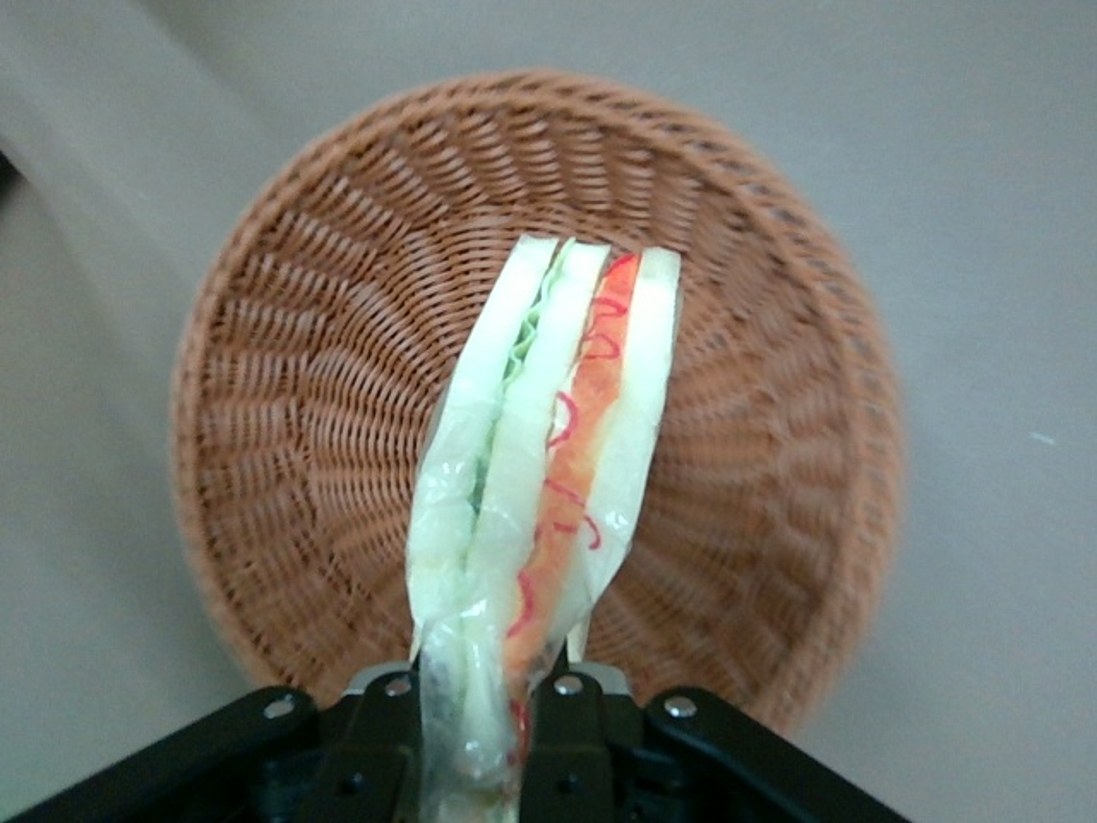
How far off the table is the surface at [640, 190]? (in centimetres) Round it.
Its height is 3 cm.
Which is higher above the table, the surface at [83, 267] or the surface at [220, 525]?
The surface at [220, 525] is higher.
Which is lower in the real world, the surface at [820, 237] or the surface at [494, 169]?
It's the surface at [494, 169].
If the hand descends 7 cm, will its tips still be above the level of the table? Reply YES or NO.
YES
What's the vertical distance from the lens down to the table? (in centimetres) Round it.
The camera is at 30 cm.
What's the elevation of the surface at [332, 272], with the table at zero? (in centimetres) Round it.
Its height is 2 cm.
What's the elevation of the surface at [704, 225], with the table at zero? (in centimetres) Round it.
It's 3 cm up.
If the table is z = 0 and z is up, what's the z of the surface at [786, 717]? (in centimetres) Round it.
Its height is 6 cm.
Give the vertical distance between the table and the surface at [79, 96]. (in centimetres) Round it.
It's 0 cm up.
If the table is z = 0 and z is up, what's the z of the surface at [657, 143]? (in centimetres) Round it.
Its height is 6 cm.
